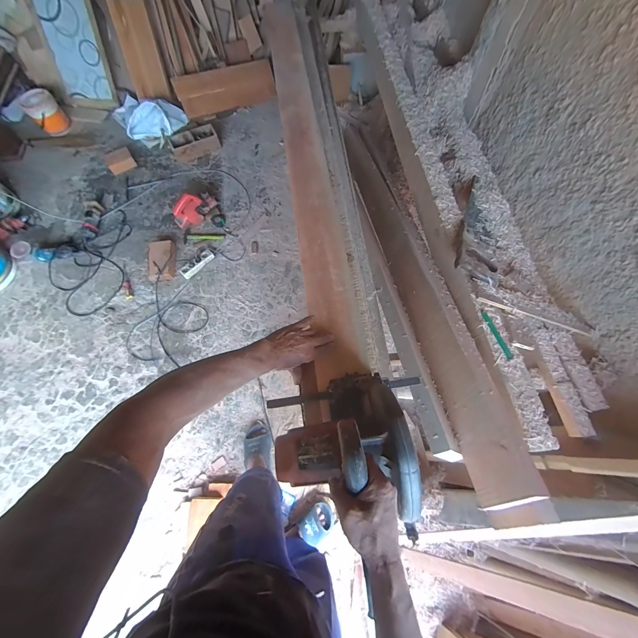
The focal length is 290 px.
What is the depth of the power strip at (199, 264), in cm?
158.0
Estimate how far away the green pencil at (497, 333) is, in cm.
69.1
